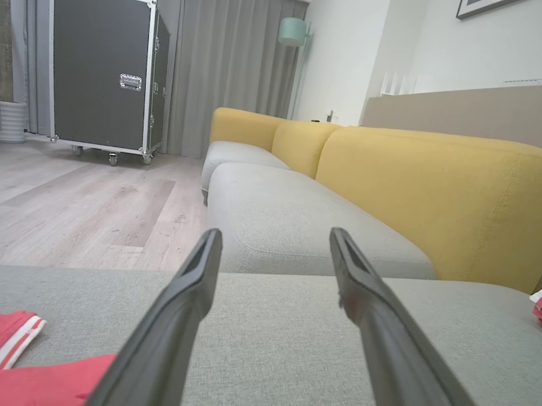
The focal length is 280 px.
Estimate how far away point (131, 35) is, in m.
2.020
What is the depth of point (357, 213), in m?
0.938
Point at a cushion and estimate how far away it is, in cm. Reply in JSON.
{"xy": [275, 212], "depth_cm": 76.1}
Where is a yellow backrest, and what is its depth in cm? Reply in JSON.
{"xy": [473, 195], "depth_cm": 70.7}
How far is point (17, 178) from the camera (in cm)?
160.3
